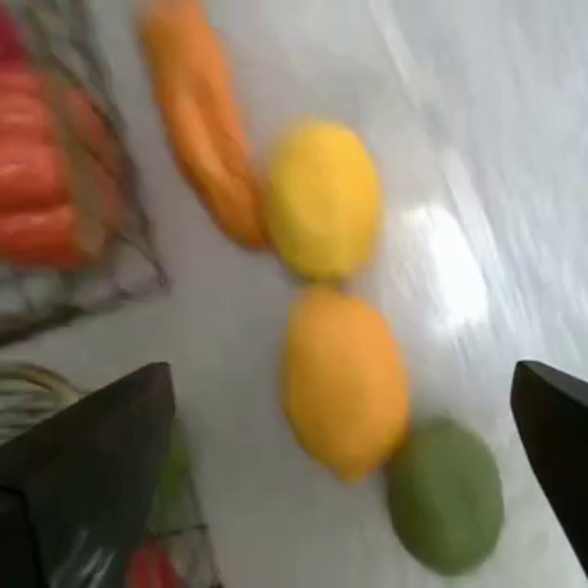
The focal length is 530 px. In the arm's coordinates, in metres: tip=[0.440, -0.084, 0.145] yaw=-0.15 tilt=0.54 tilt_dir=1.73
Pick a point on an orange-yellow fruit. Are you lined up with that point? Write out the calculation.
Orange-yellow fruit: at (343, 379)
Going straight down, the gripper lands at: (365, 381)
Error right in the image ≈ -0.008 m
Error up in the image ≈ 0.001 m
Image right, in the arm's axes = (cos(yaw), sin(yaw)) = (cos(-0.15), sin(-0.15)) = (0.989, -0.149)
Image up, in the arm's axes = (-sin(yaw), cos(yaw)) = (0.149, 0.989)
Move = error right * image right + error up * image up = -0.008 * (0.989, -0.149) + 0.001 * (0.149, 0.989) = (-0.008, 0.002) m
New position = tip + move = (0.440, -0.084) + (-0.008, 0.002) = (0.432, -0.082) m
Length of the move = sqrt((-0.008)^2 + 0.002^2) = 0.008 m
Lined up (within 0.02 m)? 0.008 < 0.02, so yes
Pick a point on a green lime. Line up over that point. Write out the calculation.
Green lime: at (446, 494)
Going straight down, the gripper lands at: (365, 381)
Error right in the image ≈ 0.031 m
Error up in the image ≈ -0.044 m
Image right, in the arm's axes = (cos(yaw), sin(yaw)) = (cos(-0.15), sin(-0.15)) = (0.989, -0.149)
Image up, in the arm's axes = (-sin(yaw), cos(yaw)) = (0.149, 0.989)
Move = error right * image right + error up * image up = 0.031 * (0.989, -0.149) + (-0.044) * (0.149, 0.989) = (0.024, -0.048) m
New position = tip + move = (0.440, -0.084) + (0.024, -0.048) = (0.464, -0.132) m
Length of the move = sqrt(0.024^2 + (-0.048)^2) = 0.054 m
Lined up before moving (within 0.02 m)? 0.054 >= 0.02, so no
